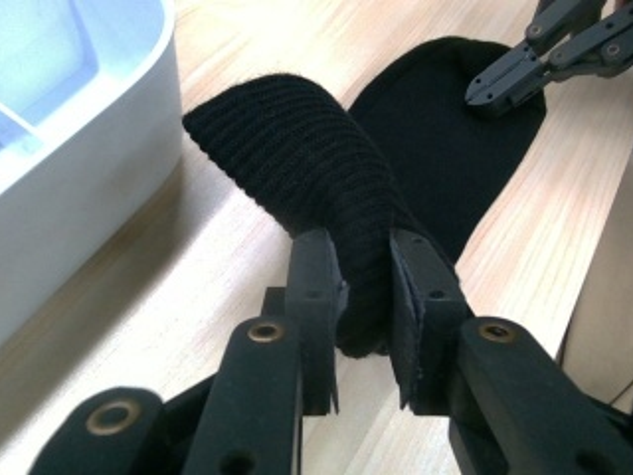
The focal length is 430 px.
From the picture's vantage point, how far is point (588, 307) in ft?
1.08

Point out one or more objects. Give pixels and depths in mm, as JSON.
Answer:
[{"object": "cuff", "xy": [313, 169], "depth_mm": 111}, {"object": "compartment tray wall", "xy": [46, 179], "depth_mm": 115}]

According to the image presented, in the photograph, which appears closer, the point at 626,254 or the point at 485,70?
the point at 485,70

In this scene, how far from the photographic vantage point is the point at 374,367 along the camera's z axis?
0.19 m

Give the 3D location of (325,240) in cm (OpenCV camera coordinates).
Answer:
(0.2, 0.1, 10.0)

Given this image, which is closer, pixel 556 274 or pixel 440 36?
pixel 556 274

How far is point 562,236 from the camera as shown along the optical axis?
0.771ft

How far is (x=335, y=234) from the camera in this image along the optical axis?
0.11 m

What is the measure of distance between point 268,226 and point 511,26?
0.739 ft

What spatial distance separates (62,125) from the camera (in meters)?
0.19

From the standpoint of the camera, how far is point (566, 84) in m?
0.28

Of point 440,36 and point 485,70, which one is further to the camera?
point 440,36

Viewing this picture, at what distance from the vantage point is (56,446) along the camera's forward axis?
0.05 m

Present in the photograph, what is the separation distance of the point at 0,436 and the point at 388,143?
0.21 meters

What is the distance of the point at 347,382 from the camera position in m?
0.18

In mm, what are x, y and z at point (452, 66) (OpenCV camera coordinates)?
(81, -103, 256)

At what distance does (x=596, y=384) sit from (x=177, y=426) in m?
0.37

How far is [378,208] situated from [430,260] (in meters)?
0.03
